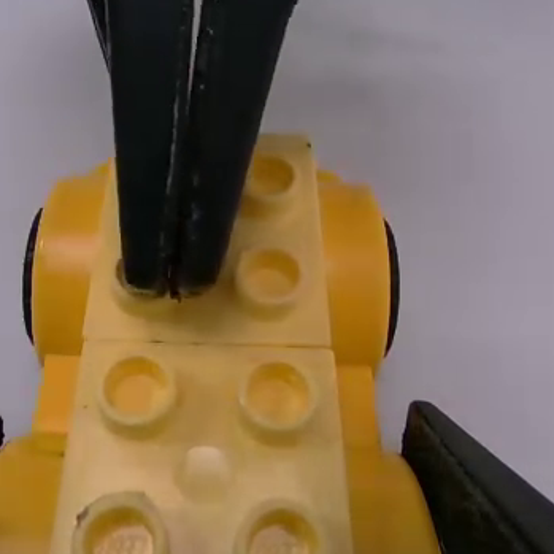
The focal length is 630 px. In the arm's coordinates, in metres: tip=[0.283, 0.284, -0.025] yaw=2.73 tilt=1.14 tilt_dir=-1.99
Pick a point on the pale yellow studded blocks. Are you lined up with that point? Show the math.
Pale yellow studded blocks: pixel (208, 432)
Spot straight below the gripper: (203, 443)
Offset right in the image ≈ 0.000 m
Offset up in the image ≈ -0.010 m
Image right, in the arm's axes = (cos(yaw), sin(yaw)) = (cos(2.73), sin(2.73)) = (-0.916, 0.400)
Image up, in the arm's axes = (-sin(yaw), cos(yaw)) = (-0.400, -0.916)
Move = offset right × image right + offset up × image up = 0.000 × (-0.916, 0.400) + (-0.010) × (-0.400, -0.916) = (0.004, 0.009) m
Target = tip + move = (0.283, 0.284) + (0.004, 0.009) = (0.287, 0.293) m
Distance to move = √(0.004² + 0.009²) = 0.010 m
Lined up (within 0.02 m)? 0.010 < 0.02, so yes
